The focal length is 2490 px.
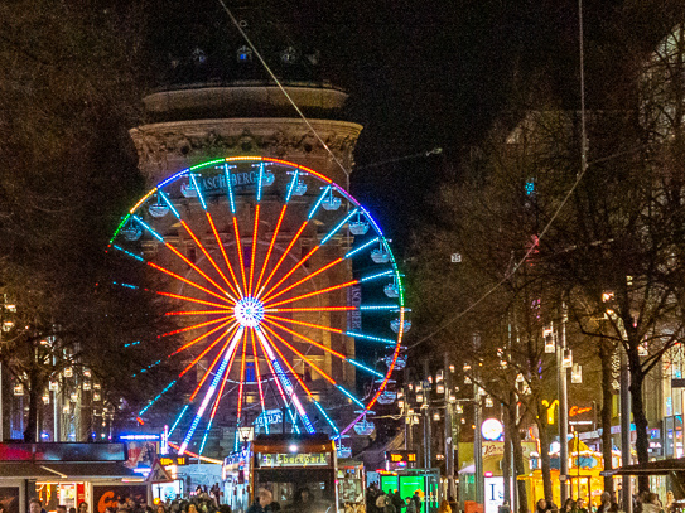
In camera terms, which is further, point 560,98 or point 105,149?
point 105,149

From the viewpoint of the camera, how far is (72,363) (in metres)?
66.7

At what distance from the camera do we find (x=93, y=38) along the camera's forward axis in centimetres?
3201

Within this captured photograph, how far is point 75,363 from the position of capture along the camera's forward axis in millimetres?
67827

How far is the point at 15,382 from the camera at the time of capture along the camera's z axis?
7617 centimetres

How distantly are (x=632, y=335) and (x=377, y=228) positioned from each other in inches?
879

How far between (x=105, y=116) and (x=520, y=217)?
17237 mm

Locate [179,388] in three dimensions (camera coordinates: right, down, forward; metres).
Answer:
(-4.83, 3.93, 73.64)

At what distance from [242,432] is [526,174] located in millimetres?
18957

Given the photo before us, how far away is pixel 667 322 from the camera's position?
196 feet

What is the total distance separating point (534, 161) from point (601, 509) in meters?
8.38

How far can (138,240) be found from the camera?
67387 mm

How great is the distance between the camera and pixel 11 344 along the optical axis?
58635mm

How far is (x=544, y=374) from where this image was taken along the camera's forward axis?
7886 centimetres

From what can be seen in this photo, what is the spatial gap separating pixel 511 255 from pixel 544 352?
41.5 ft

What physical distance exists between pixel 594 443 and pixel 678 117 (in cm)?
3859

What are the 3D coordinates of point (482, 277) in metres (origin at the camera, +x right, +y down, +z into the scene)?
(4.07, 0.63, 72.60)

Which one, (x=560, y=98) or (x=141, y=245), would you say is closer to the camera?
(x=560, y=98)

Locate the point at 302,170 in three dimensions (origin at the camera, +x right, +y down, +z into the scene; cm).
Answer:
(-118, -250, 7250)

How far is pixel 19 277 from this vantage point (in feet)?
168
